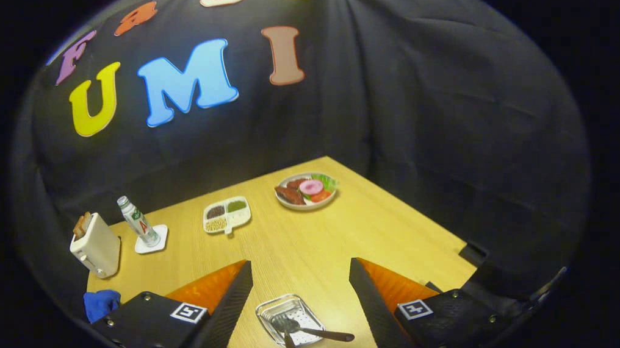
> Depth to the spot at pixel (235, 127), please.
Maybe 642 mm.
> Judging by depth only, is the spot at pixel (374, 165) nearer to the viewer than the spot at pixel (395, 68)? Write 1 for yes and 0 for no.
0
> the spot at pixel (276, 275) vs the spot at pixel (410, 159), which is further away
That's the spot at pixel (410, 159).
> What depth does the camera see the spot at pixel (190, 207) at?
It's roughly 662 mm from the lens.
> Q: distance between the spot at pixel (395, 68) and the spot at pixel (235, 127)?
It comes to 645 mm.
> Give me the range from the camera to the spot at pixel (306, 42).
It's roughly 587 mm from the lens.
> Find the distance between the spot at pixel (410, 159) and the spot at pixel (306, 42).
About 660 mm.
